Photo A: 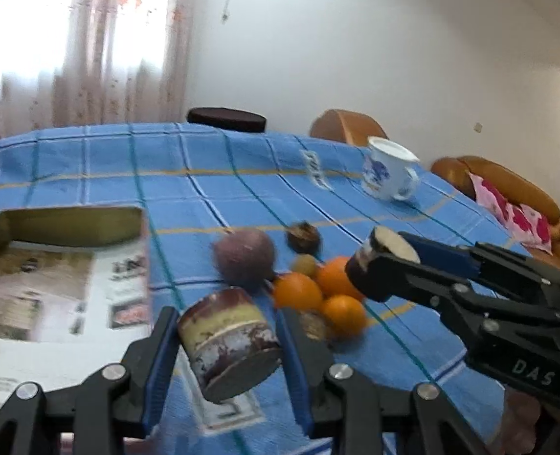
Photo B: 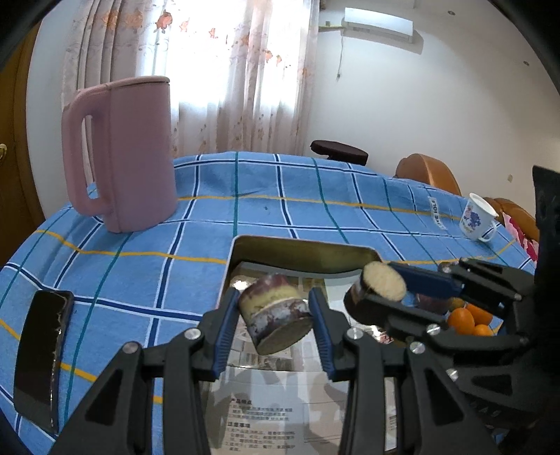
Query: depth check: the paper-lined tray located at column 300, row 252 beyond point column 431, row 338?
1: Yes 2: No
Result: 1
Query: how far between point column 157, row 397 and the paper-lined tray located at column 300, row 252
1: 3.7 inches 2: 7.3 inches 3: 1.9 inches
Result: 2
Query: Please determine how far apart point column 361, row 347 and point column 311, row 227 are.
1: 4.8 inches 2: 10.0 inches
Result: 2
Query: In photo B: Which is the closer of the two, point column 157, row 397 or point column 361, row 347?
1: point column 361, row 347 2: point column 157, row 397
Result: 1
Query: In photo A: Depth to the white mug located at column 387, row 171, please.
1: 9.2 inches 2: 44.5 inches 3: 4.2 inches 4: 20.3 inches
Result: 4
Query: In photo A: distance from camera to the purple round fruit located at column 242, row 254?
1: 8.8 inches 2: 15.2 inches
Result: 1
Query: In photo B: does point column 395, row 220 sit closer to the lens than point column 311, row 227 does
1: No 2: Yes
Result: 1
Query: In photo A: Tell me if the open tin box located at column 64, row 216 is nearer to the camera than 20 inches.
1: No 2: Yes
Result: 2
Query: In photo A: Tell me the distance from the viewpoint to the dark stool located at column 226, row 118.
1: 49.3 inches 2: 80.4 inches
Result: 2
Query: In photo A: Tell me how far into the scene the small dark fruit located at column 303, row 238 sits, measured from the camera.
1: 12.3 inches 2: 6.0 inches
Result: 1
